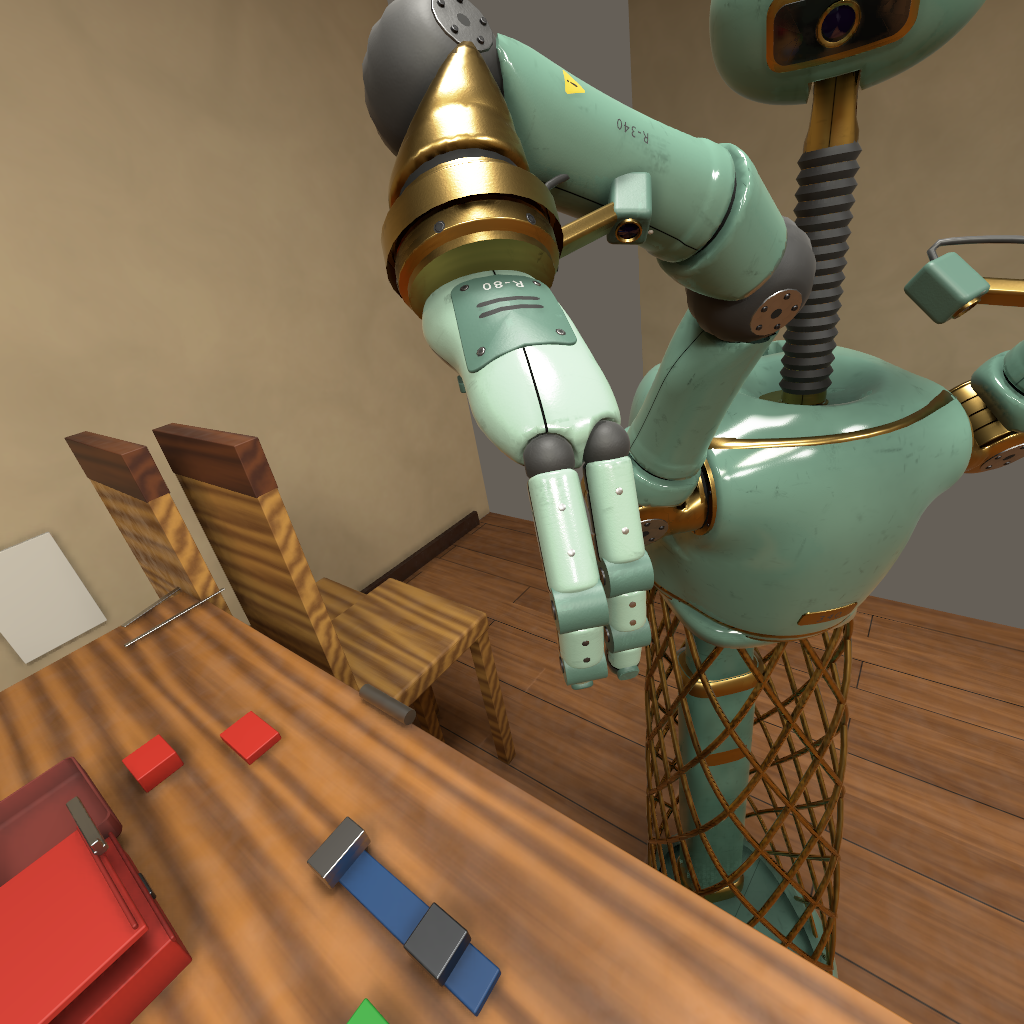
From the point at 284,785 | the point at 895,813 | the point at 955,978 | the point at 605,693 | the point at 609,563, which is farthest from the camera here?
the point at 605,693

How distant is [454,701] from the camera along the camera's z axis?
1999 millimetres

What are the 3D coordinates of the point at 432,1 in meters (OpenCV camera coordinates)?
(-0.027, -0.174, 0.177)

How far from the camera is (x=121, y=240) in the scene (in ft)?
5.378

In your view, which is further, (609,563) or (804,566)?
(804,566)

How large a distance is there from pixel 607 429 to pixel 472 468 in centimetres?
302.2

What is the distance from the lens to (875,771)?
1.515 meters

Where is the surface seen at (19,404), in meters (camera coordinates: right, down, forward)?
(-1.435, -0.313, 1.517)

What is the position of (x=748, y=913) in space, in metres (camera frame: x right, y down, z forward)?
(0.498, 0.846, 1.097)

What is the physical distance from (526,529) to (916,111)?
3348 mm

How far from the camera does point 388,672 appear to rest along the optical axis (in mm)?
1317

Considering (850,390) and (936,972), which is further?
(936,972)

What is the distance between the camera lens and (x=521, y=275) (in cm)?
18.1

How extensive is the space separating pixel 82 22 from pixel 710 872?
273.0 cm

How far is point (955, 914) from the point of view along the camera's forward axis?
1.200 meters

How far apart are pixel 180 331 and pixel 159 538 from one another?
3.601ft

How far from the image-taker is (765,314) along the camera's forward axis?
303 mm

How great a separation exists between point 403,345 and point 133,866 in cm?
235.6

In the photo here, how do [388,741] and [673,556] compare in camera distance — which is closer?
[673,556]

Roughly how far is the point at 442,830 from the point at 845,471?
1.818 feet

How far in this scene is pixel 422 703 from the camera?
167.6 cm

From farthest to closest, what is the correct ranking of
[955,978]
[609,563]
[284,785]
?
[955,978], [284,785], [609,563]

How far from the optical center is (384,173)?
2336 mm
